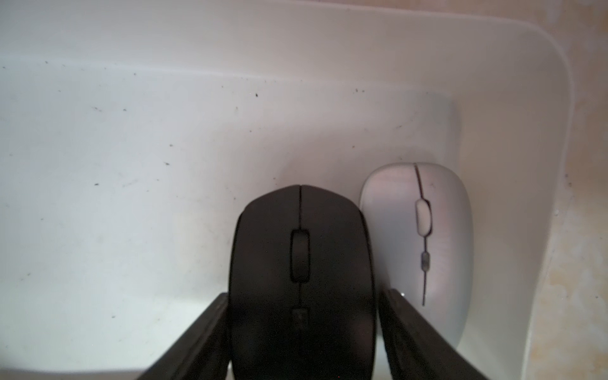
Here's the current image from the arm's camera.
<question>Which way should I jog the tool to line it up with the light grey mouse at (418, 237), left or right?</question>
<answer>right</answer>
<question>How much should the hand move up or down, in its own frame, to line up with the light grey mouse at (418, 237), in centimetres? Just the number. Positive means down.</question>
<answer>-2.6</answer>
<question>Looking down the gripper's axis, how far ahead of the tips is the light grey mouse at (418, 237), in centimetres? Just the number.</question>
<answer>1.5</answer>
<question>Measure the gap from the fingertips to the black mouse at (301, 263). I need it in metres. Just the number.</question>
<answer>0.031</answer>
